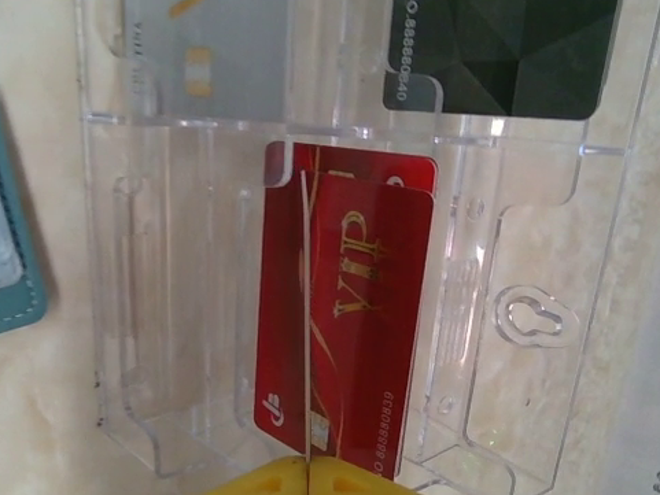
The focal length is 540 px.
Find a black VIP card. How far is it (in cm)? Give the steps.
Pixel: (508, 25)
Edge pixels: (391, 22), (613, 34)
Size in the image = √((613 − 391)² + (34 − 22)²) = 222 px
Physical size ≈ 5.3 cm
Depth = focal length × physical size / size in the image = 540 × 5.3 / 222 = 12.9 cm
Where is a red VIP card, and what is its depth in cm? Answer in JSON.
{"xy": [368, 226], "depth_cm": 13.3}
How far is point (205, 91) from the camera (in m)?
0.133
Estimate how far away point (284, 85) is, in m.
0.121
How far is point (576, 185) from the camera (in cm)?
32.0
